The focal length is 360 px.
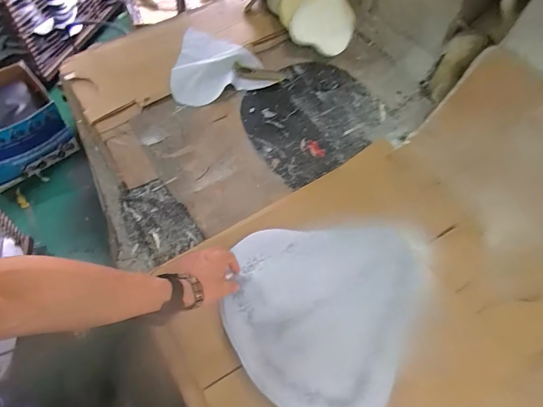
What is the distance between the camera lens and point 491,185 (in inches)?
30.94

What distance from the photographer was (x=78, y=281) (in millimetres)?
370

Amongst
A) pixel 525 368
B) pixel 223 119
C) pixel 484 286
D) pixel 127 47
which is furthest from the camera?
pixel 127 47

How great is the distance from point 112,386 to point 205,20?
1.27 m

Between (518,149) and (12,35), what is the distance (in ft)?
7.40

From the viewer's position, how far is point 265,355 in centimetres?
60.4

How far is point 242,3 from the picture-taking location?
3.467ft

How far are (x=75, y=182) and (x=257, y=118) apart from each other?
126.4 centimetres

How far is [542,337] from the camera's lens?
0.68 meters

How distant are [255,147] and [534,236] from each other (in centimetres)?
59.8

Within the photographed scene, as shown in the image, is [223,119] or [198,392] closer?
[198,392]

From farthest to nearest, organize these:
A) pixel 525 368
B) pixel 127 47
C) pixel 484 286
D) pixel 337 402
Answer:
pixel 127 47
pixel 484 286
pixel 525 368
pixel 337 402

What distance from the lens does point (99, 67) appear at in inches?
37.54

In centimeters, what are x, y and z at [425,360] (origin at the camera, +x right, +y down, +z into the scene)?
(25.0, 25.7, 62.0)

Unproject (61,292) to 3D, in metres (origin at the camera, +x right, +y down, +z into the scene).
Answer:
(-0.216, 0.092, 0.352)

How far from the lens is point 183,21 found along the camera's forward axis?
1.07 metres

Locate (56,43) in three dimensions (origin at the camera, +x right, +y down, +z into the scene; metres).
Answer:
(-1.253, -0.934, 1.993)

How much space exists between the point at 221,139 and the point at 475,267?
23.60 inches

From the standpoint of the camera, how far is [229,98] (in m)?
0.93

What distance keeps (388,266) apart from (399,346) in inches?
5.60

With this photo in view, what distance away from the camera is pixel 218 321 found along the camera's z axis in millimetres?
630

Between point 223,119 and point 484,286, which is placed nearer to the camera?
point 484,286

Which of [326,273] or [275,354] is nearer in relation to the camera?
[275,354]
